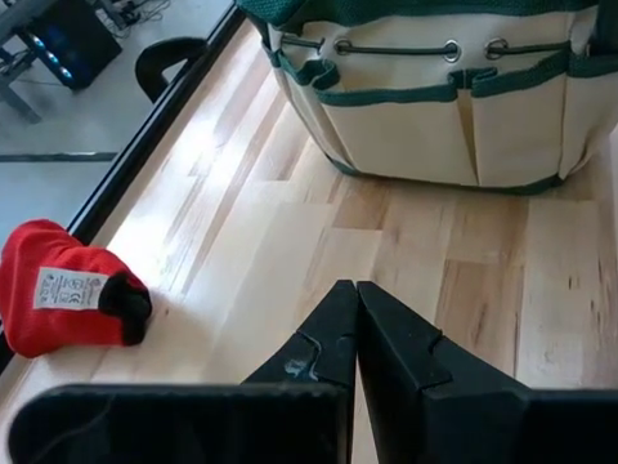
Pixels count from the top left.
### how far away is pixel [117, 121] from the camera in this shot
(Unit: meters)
I'd say 2.696 meters.

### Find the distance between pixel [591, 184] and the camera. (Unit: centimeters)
I'd estimate 24.7 centimeters.

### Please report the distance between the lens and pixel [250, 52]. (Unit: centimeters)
51.8 centimeters or so.

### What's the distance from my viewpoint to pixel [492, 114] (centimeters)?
Depth: 20.1 centimeters.

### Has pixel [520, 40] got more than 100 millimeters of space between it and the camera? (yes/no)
Yes

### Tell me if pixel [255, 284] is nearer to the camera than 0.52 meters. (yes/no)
Yes

